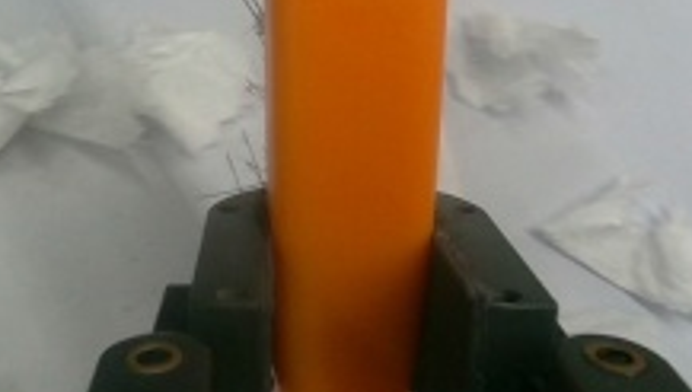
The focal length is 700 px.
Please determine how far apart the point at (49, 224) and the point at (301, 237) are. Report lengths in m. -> around 0.149 meters
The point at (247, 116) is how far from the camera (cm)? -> around 24.0 centimeters
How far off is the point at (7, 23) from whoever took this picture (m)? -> around 0.241 meters
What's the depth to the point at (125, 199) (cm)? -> around 21.8 centimeters
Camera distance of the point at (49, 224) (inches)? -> around 8.2 inches
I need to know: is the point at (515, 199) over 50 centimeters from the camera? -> no
